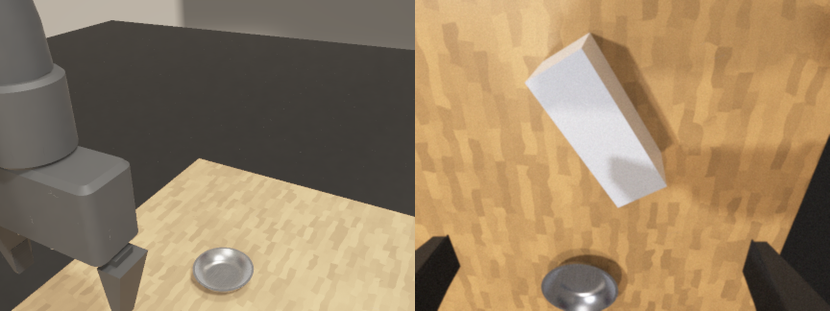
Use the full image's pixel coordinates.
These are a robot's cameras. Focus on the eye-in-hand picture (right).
Along the camera's viewing axis, the bowl near [580, 287] is 34.4 cm out.
The depth of the block near [599, 120] is 19.7 cm.
From point [495, 306] to the block near [599, 120] it is 29.2 cm.
